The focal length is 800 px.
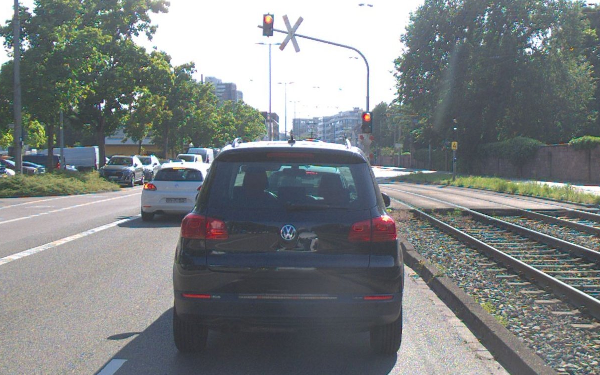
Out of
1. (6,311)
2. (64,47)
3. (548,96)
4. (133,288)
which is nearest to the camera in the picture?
(6,311)

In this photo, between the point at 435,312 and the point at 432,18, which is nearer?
the point at 435,312

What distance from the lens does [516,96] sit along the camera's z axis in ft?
213

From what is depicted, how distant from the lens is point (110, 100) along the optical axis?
1913 inches

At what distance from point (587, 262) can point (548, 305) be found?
416 cm

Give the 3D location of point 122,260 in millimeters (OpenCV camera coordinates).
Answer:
(-2625, 1025, 12073)

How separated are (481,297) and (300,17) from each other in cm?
2078

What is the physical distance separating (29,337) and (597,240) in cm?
1144

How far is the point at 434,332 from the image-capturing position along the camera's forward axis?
734 centimetres

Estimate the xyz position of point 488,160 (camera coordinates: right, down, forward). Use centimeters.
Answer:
(1544, -211, 6523)

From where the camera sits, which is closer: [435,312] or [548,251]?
[435,312]

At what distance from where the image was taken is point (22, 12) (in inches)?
1566

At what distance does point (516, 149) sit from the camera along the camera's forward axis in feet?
175

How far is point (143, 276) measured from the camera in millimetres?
10542

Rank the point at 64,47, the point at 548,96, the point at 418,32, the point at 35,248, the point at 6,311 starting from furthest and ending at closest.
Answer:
the point at 418,32
the point at 548,96
the point at 64,47
the point at 35,248
the point at 6,311

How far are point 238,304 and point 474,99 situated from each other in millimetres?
63710

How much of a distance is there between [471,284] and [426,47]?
6254 cm

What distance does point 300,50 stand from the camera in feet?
93.8

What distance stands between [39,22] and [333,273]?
36571 millimetres

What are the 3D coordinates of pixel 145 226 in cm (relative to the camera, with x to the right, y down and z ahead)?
(-339, 82, 1790)

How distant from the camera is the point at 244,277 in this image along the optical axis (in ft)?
18.8

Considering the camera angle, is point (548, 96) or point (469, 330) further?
point (548, 96)

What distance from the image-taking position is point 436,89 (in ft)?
233
